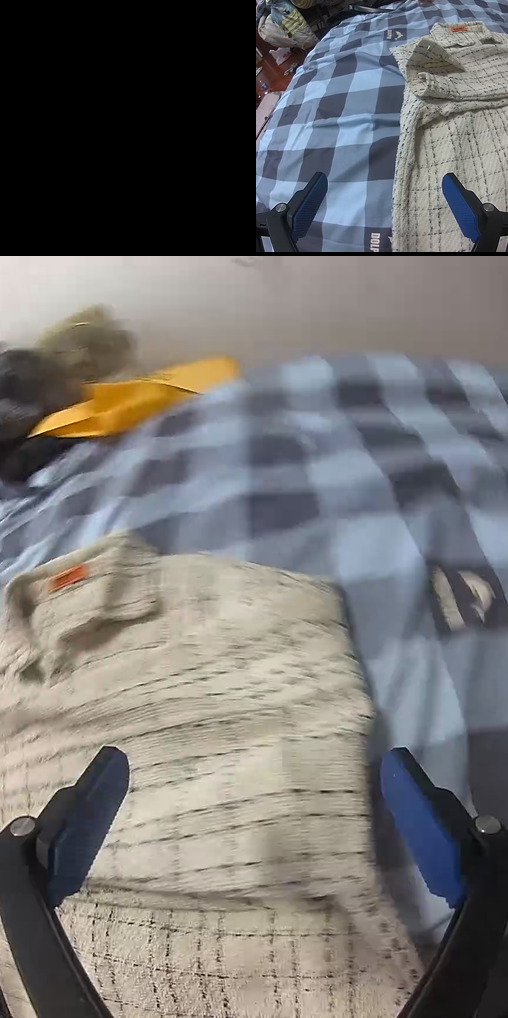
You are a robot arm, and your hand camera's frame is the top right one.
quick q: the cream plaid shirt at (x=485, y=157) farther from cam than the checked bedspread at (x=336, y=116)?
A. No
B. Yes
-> A
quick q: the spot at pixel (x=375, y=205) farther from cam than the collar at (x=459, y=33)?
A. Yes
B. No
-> B
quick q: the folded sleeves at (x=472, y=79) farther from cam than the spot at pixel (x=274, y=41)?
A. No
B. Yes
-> A
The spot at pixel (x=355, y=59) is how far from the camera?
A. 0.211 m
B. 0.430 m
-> B
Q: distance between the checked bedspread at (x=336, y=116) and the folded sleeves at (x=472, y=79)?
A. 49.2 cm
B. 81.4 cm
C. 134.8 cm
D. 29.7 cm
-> D
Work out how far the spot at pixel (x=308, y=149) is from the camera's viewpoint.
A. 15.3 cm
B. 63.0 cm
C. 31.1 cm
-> C
